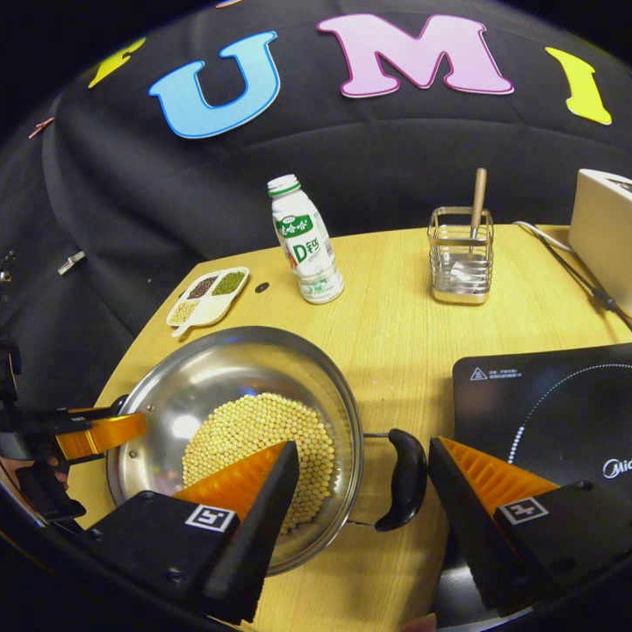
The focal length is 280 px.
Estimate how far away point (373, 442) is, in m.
0.245
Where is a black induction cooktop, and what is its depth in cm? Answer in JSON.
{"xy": [585, 421], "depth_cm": 15.5}
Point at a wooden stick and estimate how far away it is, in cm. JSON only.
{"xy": [479, 197], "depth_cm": 32.3}
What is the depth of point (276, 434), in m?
0.235
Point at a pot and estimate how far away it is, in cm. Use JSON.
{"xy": [216, 369], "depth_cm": 27.6}
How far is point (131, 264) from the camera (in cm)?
59.3
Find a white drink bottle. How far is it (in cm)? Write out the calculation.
Pixel: (306, 241)
Opposite edges: (281, 249), (327, 229)
Size in the image = √((327 - 281)² + (249 - 229)²) = 50 px
Real size ≈ 6.5 cm
Depth = focal length · real size / size in the image = 280 · 6.5 / 50 = 36.4 cm
